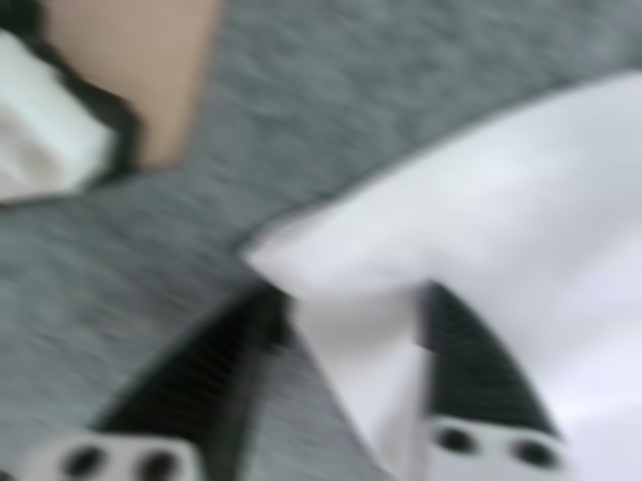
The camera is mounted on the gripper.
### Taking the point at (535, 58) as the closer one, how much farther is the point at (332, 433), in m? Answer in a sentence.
My estimate is 0.059 m.

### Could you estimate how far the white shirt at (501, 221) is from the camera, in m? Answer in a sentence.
It's about 0.108 m away.

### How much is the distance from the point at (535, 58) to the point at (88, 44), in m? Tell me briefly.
0.087 m or so.

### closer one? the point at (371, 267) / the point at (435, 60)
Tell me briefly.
The point at (435, 60), I think.

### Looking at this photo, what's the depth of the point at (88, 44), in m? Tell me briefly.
Somewhere near 0.092 m.

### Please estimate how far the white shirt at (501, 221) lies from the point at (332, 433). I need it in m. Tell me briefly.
Roughly 0.086 m.

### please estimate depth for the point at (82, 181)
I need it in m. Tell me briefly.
Looks like 0.093 m.

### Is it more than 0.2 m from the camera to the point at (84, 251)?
No.

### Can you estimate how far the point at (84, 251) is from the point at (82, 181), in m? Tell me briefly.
Best guess: 0.029 m.

